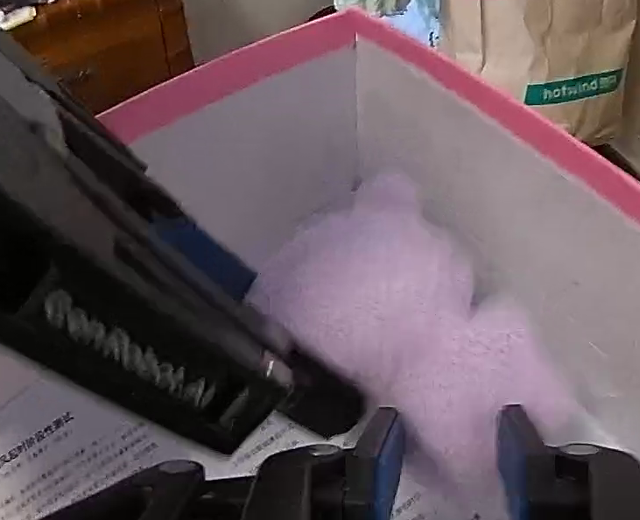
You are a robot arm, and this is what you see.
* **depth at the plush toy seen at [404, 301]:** 6 inches
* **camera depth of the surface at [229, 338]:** 4 inches
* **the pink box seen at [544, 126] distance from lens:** 7 inches
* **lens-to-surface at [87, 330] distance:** 3 inches
